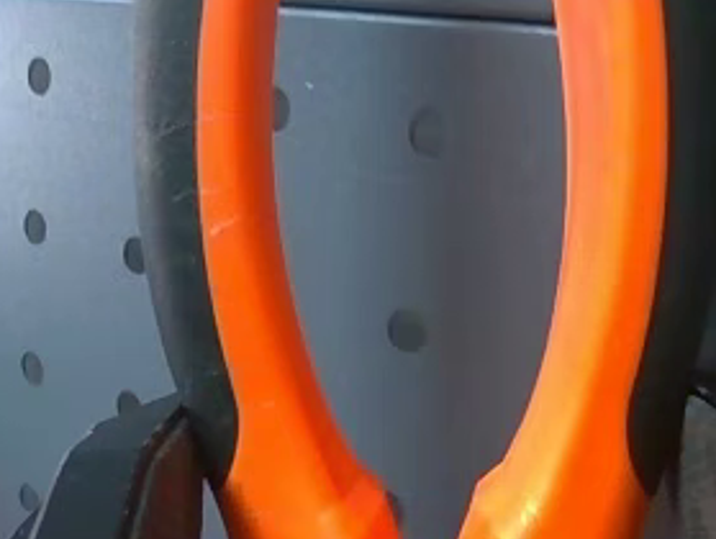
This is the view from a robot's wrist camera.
1. Which would the camera see as farther away: point (345,322) or point (127,435)?
point (345,322)
2. I'm trying to tell which is farther from the camera, point (106,378) or point (545,429).
point (106,378)
3. what is distance of point (314,204) to the camera
around 0.134 m
4. Distance of point (152,506) from the lens?
around 0.077 m
5. Point (409,283) is how far from the camera?
around 0.127 m
